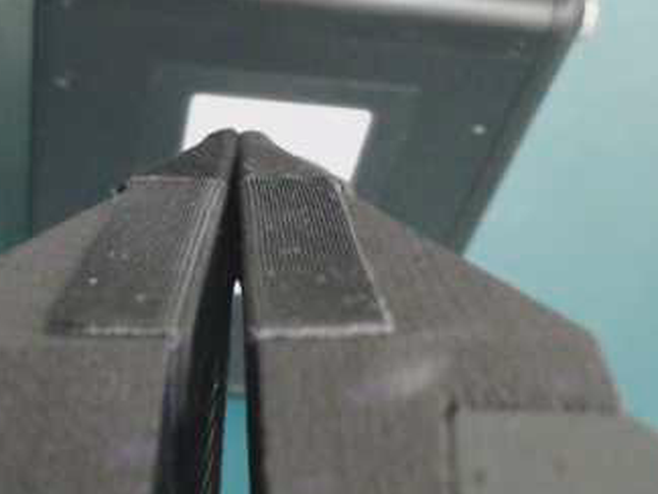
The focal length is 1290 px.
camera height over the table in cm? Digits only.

38.7

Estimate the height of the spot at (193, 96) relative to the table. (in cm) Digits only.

15.5

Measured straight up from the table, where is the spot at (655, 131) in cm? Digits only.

0.0

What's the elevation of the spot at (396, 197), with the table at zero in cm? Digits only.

12.3

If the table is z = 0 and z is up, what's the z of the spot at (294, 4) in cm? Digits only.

18.7

